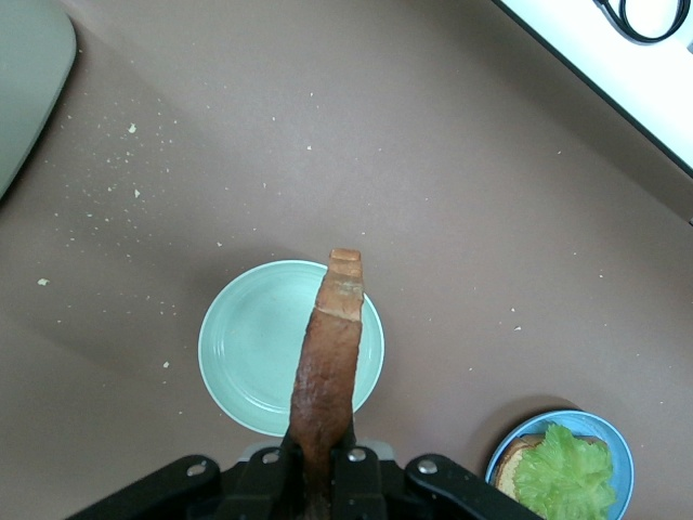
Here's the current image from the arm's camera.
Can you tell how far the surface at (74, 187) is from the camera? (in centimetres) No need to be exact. 42 centimetres
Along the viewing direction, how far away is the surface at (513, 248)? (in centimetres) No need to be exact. 49 centimetres
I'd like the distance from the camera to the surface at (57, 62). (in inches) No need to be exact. 15 inches
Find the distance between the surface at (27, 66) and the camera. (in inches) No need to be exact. 14 inches
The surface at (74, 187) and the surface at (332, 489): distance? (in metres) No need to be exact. 0.45 metres
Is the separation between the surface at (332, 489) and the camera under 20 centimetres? Yes
